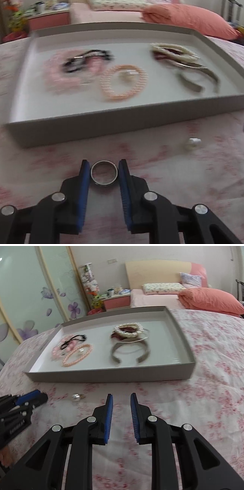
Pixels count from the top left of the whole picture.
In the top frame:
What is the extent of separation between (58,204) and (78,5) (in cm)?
198.9

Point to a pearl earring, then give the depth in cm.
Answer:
(192, 143), 14.2 cm

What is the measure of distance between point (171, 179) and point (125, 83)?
11.8cm

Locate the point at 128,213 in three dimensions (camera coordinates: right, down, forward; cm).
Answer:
(0.4, 4.3, 7.0)

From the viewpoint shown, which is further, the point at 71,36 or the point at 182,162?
the point at 71,36

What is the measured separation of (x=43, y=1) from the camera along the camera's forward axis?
142.0cm

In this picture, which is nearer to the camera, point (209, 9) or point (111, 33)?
point (111, 33)

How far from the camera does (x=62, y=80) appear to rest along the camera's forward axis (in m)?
0.17

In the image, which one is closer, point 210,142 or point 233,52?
point 210,142

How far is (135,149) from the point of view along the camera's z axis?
0.462ft

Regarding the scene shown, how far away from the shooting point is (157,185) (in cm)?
12.2

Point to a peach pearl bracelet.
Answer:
[123, 82]

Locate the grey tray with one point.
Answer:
(132, 120)

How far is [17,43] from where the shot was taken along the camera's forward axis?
26.1 centimetres

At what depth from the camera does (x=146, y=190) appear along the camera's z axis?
0.09m

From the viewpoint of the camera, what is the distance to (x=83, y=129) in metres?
0.13

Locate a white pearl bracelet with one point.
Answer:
(173, 51)

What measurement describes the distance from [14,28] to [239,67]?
2073 millimetres

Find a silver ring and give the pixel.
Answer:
(104, 177)

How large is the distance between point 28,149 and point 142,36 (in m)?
0.27

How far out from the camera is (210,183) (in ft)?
0.41

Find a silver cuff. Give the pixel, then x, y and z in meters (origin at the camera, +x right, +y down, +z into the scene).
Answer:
(198, 77), at (0.114, -0.066, 0.225)

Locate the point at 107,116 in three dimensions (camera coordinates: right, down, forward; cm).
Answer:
(-1.0, -0.4, 12.2)
